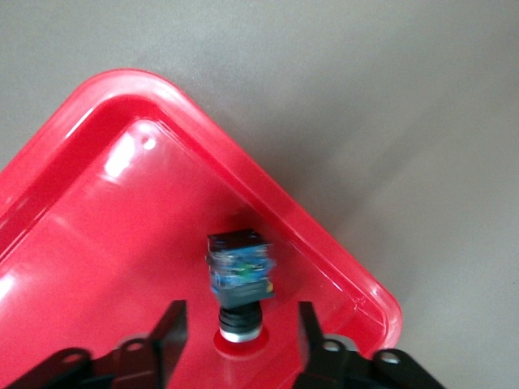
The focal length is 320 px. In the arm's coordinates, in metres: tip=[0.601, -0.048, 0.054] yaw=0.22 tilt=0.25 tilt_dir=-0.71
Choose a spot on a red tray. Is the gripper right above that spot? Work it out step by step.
Red tray: at (98, 268)
Spot straight below the gripper: (240, 303)
Error right in the image: about -0.090 m
Error up in the image: about 0.006 m
Image right, in the arm's axes = (cos(yaw), sin(yaw)) = (cos(0.22), sin(0.22)) = (0.976, 0.218)
Image up, in the arm's axes = (-sin(yaw), cos(yaw)) = (-0.218, 0.976)
Move = error right * image right + error up * image up = -0.090 * (0.976, 0.218) + 0.006 * (-0.218, 0.976) = (-0.089, -0.014) m
Target = tip + move = (0.601, -0.048) + (-0.089, -0.014) = (0.512, -0.062) m
Distance to move = sqrt((-0.089)^2 + (-0.014)^2) = 0.090 m
Lined up (within 0.02 m)? 0.090 >= 0.02, so no
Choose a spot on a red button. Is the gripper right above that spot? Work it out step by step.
Red button: at (239, 279)
Spot straight below the gripper: (240, 303)
Error right in the image: about 0.000 m
Error up in the image: about 0.013 m
Image right, in the arm's axes = (cos(yaw), sin(yaw)) = (cos(0.22), sin(0.22)) = (0.976, 0.218)
Image up, in the arm's axes = (-sin(yaw), cos(yaw)) = (-0.218, 0.976)
Move = error right * image right + error up * image up = 0.000 * (0.976, 0.218) + 0.013 * (-0.218, 0.976) = (-0.003, 0.013) m
Target = tip + move = (0.601, -0.048) + (-0.003, 0.013) = (0.598, -0.035) m
Distance to move = sqrt((-0.003)^2 + 0.013^2) = 0.013 m
Lined up (within 0.02 m)? 0.013 < 0.02, so yes
